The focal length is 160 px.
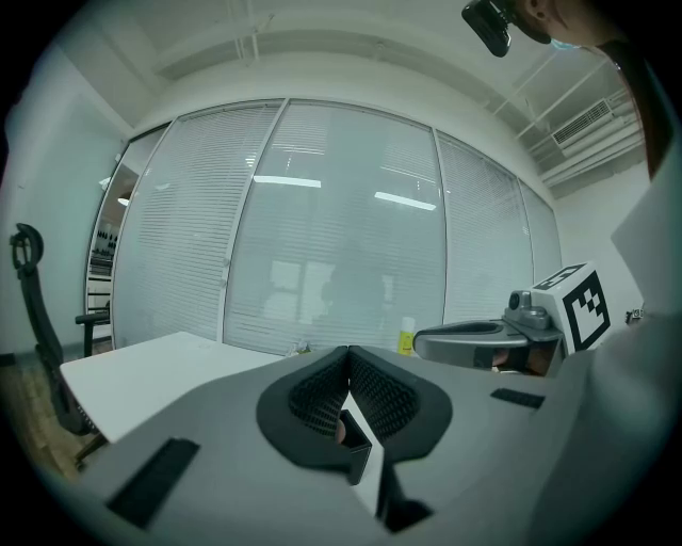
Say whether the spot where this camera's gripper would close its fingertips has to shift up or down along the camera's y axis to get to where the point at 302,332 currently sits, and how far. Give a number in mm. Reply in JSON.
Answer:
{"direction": "down", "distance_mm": 217}

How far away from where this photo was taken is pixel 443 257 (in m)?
0.786

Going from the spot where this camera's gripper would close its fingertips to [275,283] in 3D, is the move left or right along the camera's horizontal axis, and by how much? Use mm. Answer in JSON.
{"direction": "left", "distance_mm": 305}

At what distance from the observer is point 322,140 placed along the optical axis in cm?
78.4

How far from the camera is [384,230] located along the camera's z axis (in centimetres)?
76.2

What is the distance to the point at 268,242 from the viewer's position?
0.696 meters

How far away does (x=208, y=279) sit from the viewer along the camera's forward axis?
63.7 cm

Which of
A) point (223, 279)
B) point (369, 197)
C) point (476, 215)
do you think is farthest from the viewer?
point (476, 215)

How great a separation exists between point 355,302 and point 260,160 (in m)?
0.909

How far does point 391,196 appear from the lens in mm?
787

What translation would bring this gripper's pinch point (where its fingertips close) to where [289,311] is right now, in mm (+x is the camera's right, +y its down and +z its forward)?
(-242, 127, 569)

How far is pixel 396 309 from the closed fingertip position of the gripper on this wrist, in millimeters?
681

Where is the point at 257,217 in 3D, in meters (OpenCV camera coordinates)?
(-0.409, -0.262, 0.701)

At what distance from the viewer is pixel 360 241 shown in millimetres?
744

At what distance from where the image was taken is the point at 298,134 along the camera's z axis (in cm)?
77.3

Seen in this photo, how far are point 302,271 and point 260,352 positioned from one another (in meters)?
0.416

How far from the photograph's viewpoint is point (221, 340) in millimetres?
604

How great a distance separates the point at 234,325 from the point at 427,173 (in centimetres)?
135.2

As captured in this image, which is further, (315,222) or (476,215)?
(476,215)

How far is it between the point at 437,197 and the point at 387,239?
0.449m

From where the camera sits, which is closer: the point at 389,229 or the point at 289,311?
the point at 289,311

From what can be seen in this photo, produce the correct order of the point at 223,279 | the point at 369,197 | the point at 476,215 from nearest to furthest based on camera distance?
the point at 223,279 < the point at 369,197 < the point at 476,215

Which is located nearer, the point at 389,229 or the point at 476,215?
the point at 389,229

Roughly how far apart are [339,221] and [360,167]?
0.350 metres

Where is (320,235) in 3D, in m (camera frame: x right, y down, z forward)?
(-0.102, -0.167, 0.727)

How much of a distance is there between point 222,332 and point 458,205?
147.9 centimetres

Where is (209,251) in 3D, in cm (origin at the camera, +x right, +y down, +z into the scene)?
(-64.8, -9.8, 65.1)
